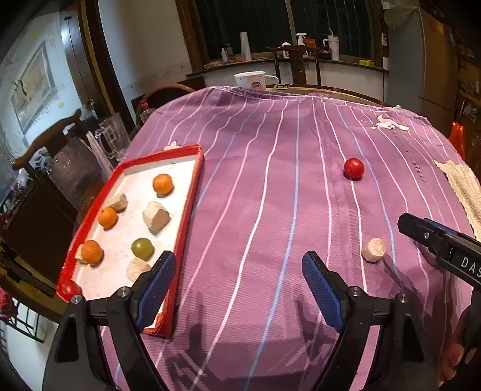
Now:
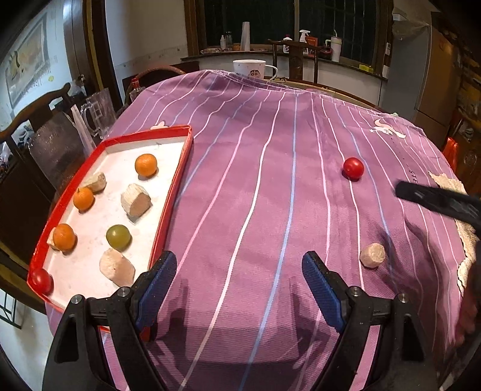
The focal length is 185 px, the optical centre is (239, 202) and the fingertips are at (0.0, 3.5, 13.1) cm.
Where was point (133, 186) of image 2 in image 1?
[153, 204]
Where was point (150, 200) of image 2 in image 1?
[169, 215]
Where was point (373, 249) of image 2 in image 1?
[373, 244]
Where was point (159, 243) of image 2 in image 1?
[178, 251]
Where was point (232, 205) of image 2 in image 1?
[241, 214]
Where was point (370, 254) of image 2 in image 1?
[370, 249]
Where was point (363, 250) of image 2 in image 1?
[364, 245]
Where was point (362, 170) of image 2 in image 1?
[362, 169]
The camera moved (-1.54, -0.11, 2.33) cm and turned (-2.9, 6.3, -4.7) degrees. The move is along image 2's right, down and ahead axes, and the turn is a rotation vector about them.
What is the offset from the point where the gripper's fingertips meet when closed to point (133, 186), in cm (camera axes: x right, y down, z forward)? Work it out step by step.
Match in image 1: (153, 204)
Lens distortion: too large to triangulate
Depth by eye ≈ 18.5 cm
Right of the camera ≈ -12.0 cm
Down from the camera ≈ -1.8 cm
From the fingertips = (right, down, depth) - fingertips = (-12.0, -1.8, 18.5) - (0.0, 3.5, 13.1) = (-12.0, -5.3, 5.4) cm
Would the fingertips close on that exact spot? no
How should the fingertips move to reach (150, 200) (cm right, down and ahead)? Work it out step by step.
Match in image 1: (169, 215)
Lens distortion: small
Corrected for the turn = (169, 215) rotated by (2.9, -6.3, 4.7) degrees = (144, 199)
Shift in x = 144 - 150 = -6 px, too small to triangulate
Depth by eye ≈ 20.1 cm
Right of the camera ≈ -10.5 cm
Down from the camera ≈ -0.3 cm
From the fingertips = (right, down, depth) - fingertips = (-10.5, -0.3, 20.1) - (0.0, 3.5, 13.1) = (-10.5, -3.8, 7.0) cm
Would the fingertips close on that exact spot? no
